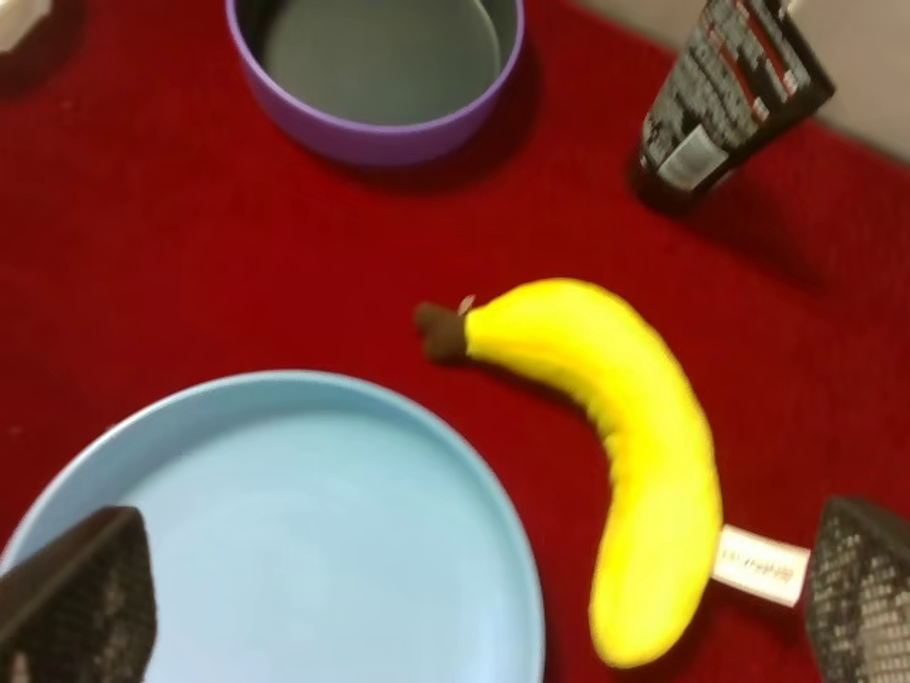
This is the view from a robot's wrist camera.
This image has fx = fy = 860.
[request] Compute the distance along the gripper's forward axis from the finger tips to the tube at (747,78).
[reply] roughly 11.0 in
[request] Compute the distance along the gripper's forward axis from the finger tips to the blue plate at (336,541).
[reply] roughly 8.4 in
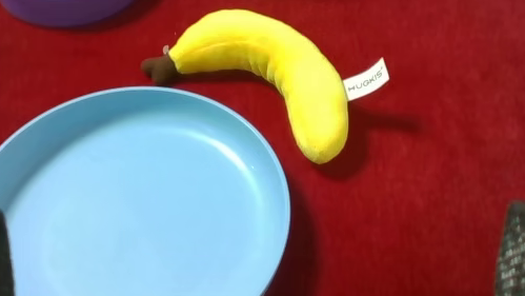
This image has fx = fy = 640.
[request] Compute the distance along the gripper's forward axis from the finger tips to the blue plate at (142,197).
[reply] roughly 11.3 in
